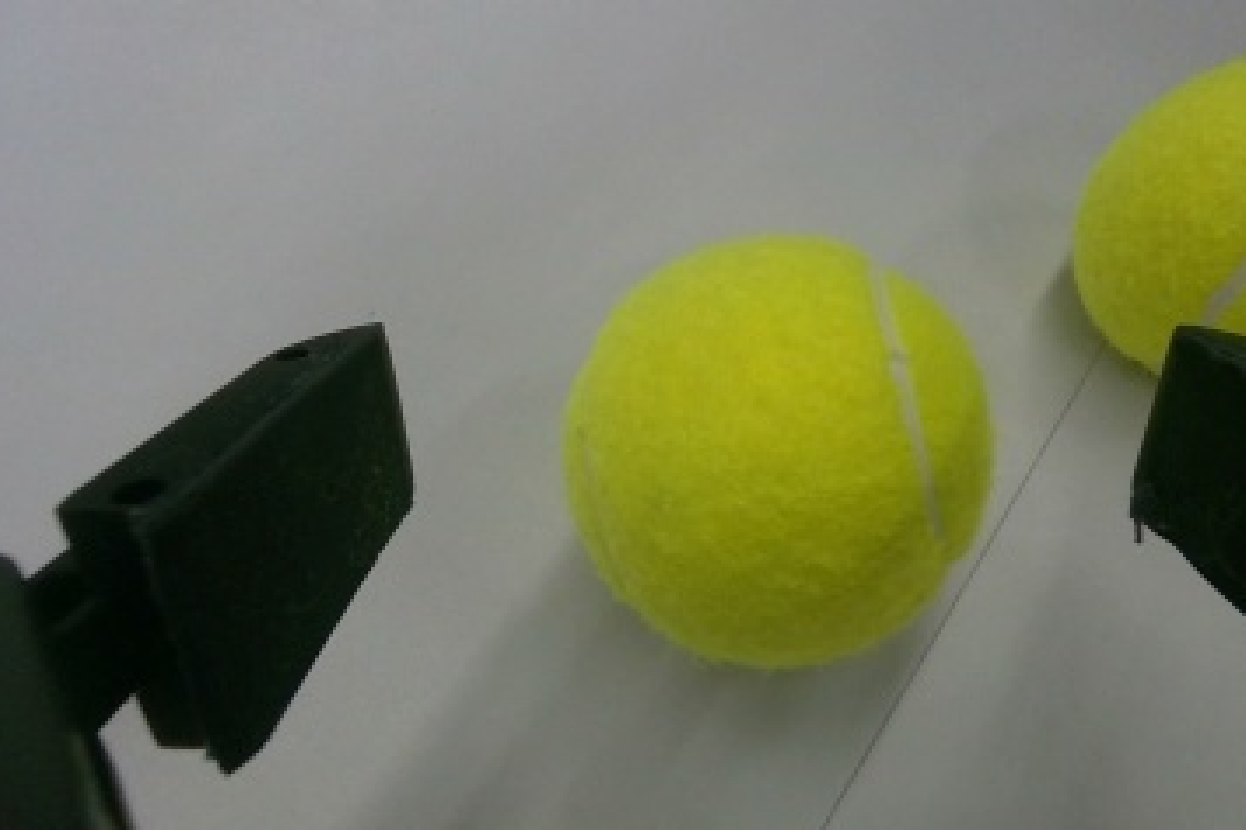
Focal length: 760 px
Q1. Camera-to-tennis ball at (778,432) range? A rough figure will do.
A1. 9cm.

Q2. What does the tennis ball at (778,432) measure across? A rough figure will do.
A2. 6cm.

